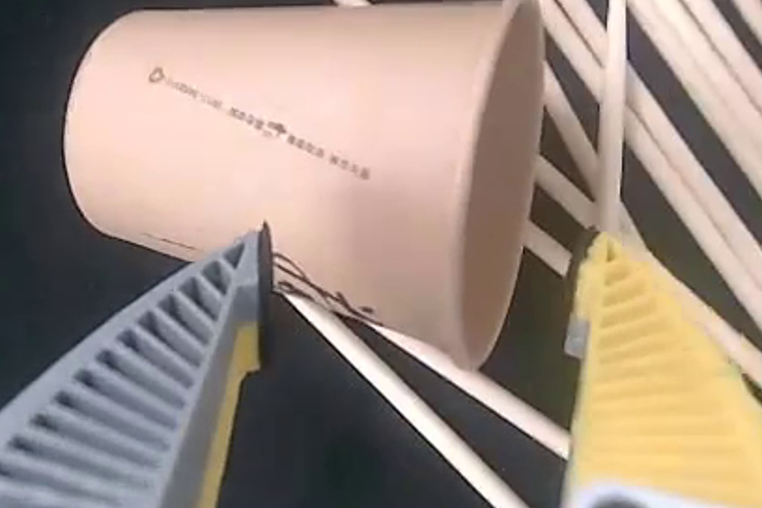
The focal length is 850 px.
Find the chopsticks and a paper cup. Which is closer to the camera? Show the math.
Chopsticks: at (757, 124), depth ≈ 20.0 cm
Paper cup: at (299, 163), depth ≈ 14.5 cm
Depths: 14.5 < 20.0
Answer: paper cup
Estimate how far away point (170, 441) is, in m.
0.088
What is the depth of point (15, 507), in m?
0.078
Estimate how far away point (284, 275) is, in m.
0.156
